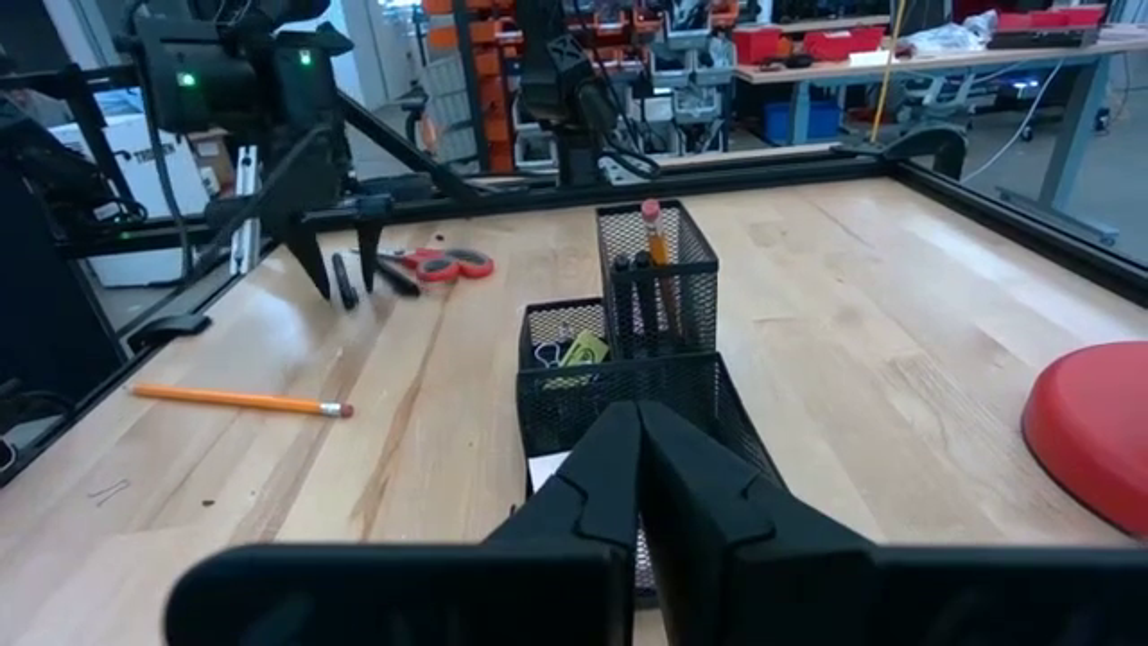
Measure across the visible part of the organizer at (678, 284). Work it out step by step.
True size ≈ 5.2 cm
Edges: (604, 284), (716, 273)
Size in the image = √((716 − 604)² + (284 − 273)²) = 113 px
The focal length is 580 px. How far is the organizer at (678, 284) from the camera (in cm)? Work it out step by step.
Distance = focal length × true size ÷ size in the image = 580 × 5.2 ÷ 113 = 26.7 cm
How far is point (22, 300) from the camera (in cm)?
152.7
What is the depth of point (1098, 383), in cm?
28.1
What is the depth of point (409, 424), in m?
0.346
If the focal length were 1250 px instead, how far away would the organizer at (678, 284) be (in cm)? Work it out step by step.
Distance = focal length × true size ÷ size in the image = 1250 × 5.2 ÷ 113 = 57.5 cm
